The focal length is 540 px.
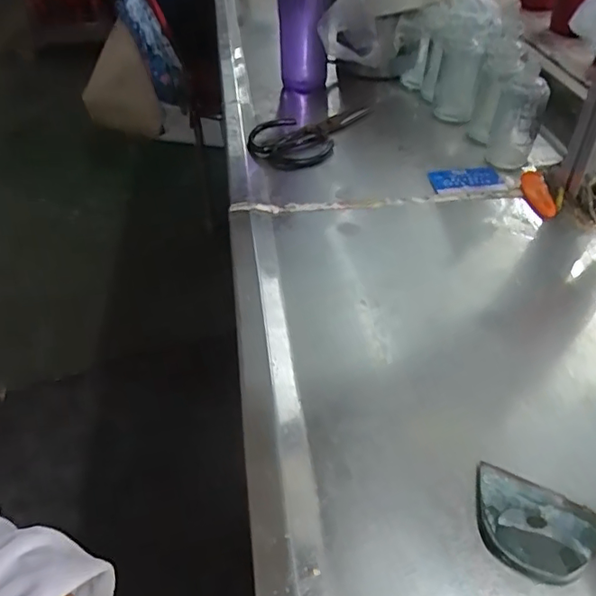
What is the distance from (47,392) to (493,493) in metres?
1.061

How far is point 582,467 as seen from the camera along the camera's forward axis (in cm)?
59.5

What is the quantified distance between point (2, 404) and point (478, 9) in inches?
45.94

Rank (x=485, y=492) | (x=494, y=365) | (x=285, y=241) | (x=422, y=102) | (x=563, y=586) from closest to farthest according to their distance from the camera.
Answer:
(x=563, y=586), (x=485, y=492), (x=285, y=241), (x=494, y=365), (x=422, y=102)

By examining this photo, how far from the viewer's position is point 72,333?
1.686 m

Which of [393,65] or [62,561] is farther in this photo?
[393,65]

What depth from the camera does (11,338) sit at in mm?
1634

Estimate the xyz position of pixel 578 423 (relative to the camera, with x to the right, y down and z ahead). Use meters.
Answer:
(0.310, 0.139, 0.604)

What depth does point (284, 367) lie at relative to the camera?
432mm

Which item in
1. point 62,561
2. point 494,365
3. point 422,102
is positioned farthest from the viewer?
point 422,102

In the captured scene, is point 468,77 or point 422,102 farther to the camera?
point 422,102

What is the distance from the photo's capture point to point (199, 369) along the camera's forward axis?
1.142 metres

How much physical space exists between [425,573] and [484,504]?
0.057 meters

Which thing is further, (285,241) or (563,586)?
(285,241)

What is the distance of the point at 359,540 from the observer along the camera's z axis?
1.097 ft

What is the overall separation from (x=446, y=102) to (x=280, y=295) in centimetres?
46.7

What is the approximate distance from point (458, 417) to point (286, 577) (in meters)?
0.376

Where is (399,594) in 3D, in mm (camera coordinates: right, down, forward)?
(58, 171, 310)

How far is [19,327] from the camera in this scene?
1648 millimetres

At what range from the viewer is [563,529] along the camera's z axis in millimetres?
329

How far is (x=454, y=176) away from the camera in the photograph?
2.166 ft

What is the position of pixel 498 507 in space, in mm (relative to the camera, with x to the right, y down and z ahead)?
(125, 131, 339)

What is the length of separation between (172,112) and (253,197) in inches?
37.30
